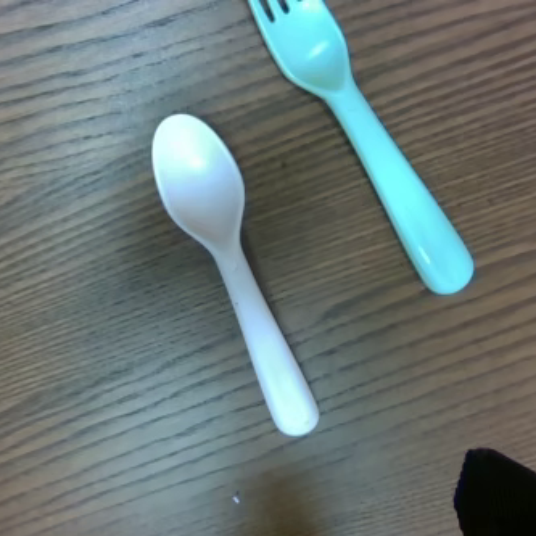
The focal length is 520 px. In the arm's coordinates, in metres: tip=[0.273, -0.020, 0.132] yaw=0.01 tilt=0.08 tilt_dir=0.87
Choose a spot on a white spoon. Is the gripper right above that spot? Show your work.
White spoon: at (200, 185)
Where the gripper would land: (185, 251)
Gap right in the image ≈ 0.005 m
Gap up in the image ≈ 0.031 m
Image right, in the arm's axes = (cos(yaw), sin(yaw)) = (cos(0.01), sin(0.01)) = (1.000, 0.010)
Image up, in the arm's axes = (-sin(yaw), cos(yaw)) = (-0.010, 1.000)
Move = gap right · image right + gap up · image up = 0.005 · (1.000, 0.010) + 0.031 · (-0.010, 1.000) = (0.005, 0.031) m
Goal = tip + move = (0.273, -0.020) + (0.005, 0.031) = (0.278, 0.011) m
Length of the move = √(0.005² + 0.031²) = 0.031 m
Lined up (within 0.02 m)? 0.031 ≥ 0.02, so no
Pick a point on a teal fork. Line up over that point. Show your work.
Teal fork: at (300, 31)
Where the gripper would land: (185, 251)
Gap right in the image ≈ 0.042 m
Gap up in the image ≈ 0.086 m
Image right, in the arm's axes = (cos(yaw), sin(yaw)) = (cos(0.01), sin(0.01)) = (1.000, 0.010)
Image up, in the arm's axes = (-sin(yaw), cos(yaw)) = (-0.010, 1.000)
Move = gap right · image right + gap up · image up = 0.042 · (1.000, 0.010) + 0.086 · (-0.010, 1.000) = (0.041, 0.086) m
Goal = tip + move = (0.273, -0.020) + (0.041, 0.086) = (0.314, 0.066) m
Length of the move = √(0.041² + 0.086²) = 0.095 m
Lined up to begin with (within 0.02 m)? 0.095 ≥ 0.02, so no
